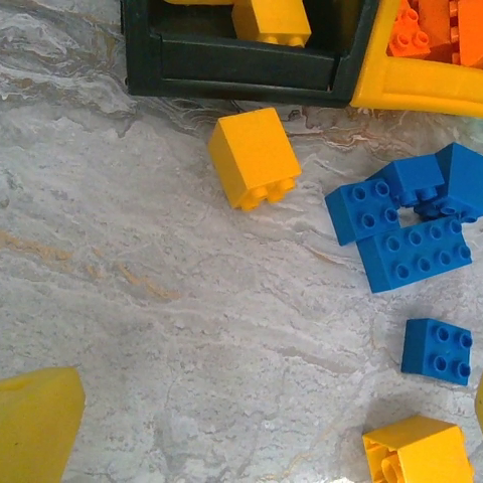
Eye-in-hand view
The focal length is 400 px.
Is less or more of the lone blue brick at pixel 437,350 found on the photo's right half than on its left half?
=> More.
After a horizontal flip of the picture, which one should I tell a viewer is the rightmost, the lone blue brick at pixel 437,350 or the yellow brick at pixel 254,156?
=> The yellow brick.
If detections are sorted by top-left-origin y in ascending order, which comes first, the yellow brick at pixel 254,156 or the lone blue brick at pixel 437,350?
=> The yellow brick.
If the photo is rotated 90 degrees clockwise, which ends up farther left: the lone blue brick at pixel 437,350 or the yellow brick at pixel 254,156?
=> The lone blue brick.
